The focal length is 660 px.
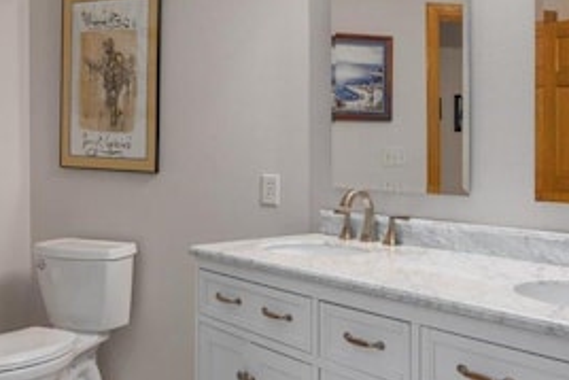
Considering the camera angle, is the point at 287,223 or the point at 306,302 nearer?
the point at 306,302

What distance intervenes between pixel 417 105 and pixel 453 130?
17cm

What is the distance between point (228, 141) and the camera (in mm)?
2612

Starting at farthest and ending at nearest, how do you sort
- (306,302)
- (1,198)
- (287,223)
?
(1,198) > (287,223) > (306,302)

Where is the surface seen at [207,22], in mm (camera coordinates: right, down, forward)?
(-308, -675, 2637)

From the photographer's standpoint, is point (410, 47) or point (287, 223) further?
point (287, 223)

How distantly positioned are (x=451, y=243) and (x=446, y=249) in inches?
1.0

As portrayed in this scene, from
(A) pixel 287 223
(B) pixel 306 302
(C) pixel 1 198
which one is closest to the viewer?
(B) pixel 306 302

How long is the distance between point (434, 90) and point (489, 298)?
87 cm

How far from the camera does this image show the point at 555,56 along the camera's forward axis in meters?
1.74

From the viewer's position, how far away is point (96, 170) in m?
2.96

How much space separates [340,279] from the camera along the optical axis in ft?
5.10

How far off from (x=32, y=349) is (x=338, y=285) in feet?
4.61

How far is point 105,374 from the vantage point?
118 inches

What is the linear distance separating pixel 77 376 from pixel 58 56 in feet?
4.63

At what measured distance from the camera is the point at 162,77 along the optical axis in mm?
2763

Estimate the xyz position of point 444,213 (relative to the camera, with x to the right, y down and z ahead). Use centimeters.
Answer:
(50, 7, 205)

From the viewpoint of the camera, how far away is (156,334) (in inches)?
111

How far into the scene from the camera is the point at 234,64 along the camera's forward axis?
258cm

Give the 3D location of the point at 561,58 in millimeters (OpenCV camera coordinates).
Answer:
(736, -351, 1724)

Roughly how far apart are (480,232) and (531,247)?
166 millimetres

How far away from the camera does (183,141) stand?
272 cm
